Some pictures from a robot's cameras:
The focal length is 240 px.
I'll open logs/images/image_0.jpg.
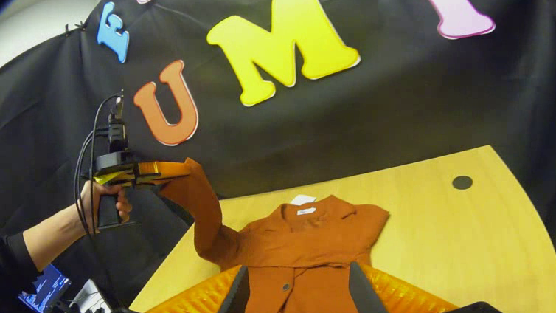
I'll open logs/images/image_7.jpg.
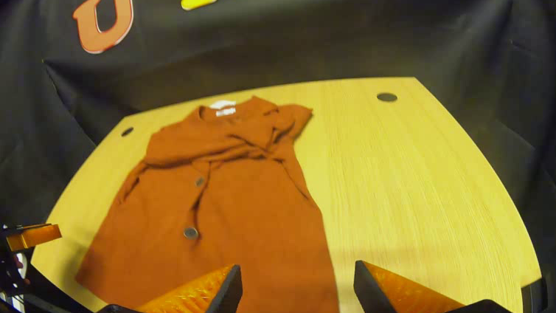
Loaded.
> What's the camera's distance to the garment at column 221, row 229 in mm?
335 mm
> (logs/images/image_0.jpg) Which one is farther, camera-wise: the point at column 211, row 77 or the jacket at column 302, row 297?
The point at column 211, row 77
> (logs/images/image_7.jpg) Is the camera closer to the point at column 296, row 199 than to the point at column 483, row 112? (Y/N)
Y
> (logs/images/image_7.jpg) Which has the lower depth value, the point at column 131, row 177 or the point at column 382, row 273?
The point at column 382, row 273
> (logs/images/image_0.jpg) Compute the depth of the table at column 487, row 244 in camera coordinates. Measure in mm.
279 mm
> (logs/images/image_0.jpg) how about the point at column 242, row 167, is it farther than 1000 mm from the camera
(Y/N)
N
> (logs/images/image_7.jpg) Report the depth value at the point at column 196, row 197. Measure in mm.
392 mm
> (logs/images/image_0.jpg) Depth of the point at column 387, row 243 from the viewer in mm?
431 mm
